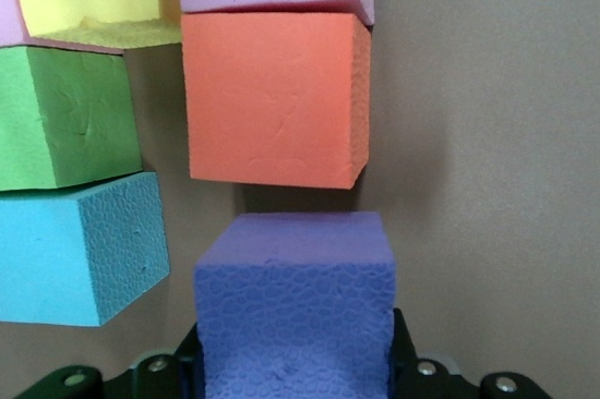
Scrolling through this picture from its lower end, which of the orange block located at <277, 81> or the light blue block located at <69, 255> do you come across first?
the light blue block
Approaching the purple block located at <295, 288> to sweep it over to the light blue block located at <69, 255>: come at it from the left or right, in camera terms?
right
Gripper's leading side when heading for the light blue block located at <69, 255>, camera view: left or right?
left
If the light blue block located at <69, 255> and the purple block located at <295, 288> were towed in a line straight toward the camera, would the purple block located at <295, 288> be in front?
yes
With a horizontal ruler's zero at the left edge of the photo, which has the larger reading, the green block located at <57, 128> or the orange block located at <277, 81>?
the orange block
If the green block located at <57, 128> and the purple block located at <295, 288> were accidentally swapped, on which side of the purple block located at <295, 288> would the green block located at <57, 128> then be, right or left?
right
